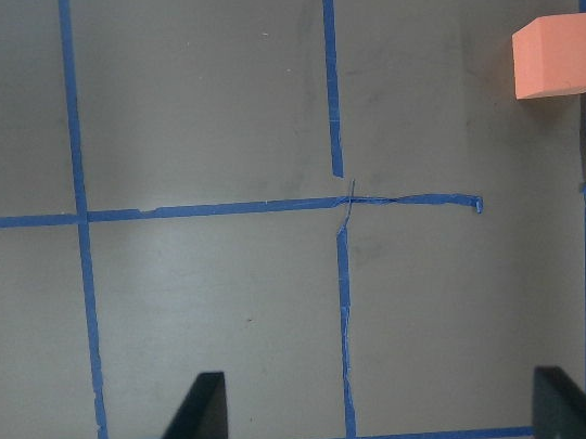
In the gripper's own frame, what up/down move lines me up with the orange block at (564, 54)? You'd move 5.9 inches up.
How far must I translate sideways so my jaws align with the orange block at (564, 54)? Around 6.7 inches right.
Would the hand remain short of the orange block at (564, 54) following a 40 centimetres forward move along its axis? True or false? False.
